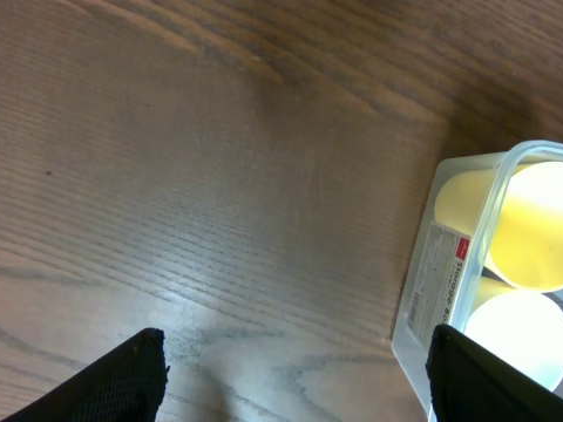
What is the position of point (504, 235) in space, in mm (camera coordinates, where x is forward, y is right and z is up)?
(244, 146, -16)

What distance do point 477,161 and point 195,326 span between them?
0.762 feet

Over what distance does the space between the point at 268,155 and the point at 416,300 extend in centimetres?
15.0

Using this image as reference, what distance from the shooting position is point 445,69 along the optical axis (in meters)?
0.280

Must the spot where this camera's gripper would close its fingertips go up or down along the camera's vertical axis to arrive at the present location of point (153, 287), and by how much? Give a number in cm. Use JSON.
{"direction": "down", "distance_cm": 2.4}

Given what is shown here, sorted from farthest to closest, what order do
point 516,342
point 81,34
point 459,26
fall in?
1. point 459,26
2. point 81,34
3. point 516,342

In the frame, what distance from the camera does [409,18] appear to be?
0.272 metres

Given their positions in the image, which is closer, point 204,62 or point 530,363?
point 530,363

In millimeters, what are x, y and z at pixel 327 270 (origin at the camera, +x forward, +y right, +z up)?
(296, 36, -46)

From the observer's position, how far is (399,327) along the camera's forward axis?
0.979 feet

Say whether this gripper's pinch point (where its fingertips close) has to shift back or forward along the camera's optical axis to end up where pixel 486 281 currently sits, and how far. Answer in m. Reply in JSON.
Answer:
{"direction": "forward", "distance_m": 0.130}

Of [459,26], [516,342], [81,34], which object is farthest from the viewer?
[459,26]

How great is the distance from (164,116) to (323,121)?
0.113 meters

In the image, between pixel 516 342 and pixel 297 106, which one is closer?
pixel 516 342

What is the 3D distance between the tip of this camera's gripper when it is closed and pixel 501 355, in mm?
190

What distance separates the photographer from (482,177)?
219 mm

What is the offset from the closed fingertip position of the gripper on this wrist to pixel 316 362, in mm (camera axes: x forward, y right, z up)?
(212, 27, -89)

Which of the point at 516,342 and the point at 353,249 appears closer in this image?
the point at 516,342

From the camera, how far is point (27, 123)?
26.1 centimetres

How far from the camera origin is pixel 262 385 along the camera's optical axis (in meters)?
0.306

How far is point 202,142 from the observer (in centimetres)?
27.3

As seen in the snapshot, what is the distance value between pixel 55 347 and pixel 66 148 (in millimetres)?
149

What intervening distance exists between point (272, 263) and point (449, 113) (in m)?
0.176

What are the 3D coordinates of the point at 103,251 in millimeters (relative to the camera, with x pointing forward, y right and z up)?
(279, -129, -29)

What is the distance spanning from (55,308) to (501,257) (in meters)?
0.307

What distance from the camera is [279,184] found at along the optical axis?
0.283 meters

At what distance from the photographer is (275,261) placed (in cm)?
29.1
